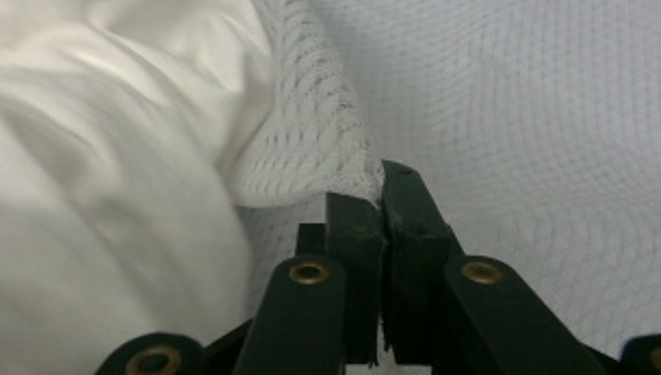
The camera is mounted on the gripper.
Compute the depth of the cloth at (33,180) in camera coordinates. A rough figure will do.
Maybe 0.19 metres.

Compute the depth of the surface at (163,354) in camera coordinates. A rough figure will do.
Maybe 0.06 metres.

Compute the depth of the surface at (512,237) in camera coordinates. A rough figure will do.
Maybe 0.21 metres.

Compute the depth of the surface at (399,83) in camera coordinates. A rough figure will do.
Maybe 0.23 metres.

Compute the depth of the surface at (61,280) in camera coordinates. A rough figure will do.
Maybe 0.18 metres.

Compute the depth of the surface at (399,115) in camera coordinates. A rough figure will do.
Maybe 0.23 metres.

